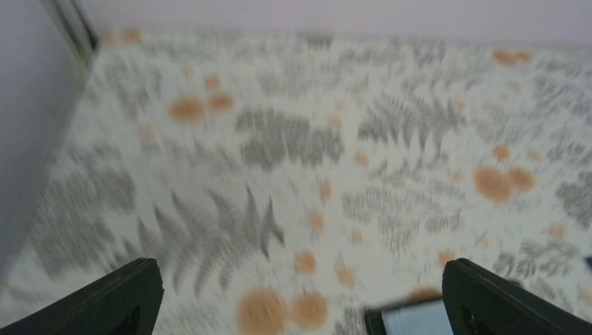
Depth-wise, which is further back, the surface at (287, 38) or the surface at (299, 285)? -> Probably the surface at (287, 38).
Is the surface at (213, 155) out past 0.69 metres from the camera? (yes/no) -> no
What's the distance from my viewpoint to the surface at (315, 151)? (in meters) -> The surface at (315, 151) sits about 0.34 metres away.
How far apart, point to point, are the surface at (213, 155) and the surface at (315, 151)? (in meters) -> 0.11 metres
